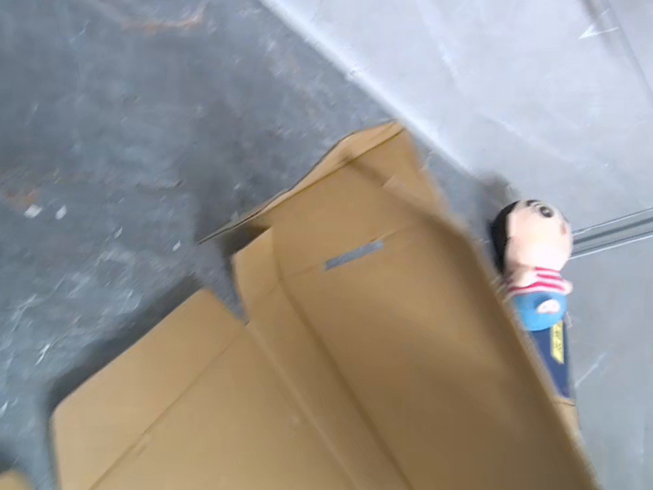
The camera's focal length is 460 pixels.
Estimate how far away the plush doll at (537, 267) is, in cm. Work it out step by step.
Actual size ≈ 16.3 cm
Edges: (524, 201), (550, 326)
Size in pixels = √((550 − 524)² + (326 − 201)²) = 128 px
Depth = focal length × actual size ÷ size in pixels = 460 × 16.3 ÷ 128 = 58.6 cm
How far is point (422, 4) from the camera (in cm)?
47.0
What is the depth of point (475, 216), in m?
0.66
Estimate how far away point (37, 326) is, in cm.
24.7
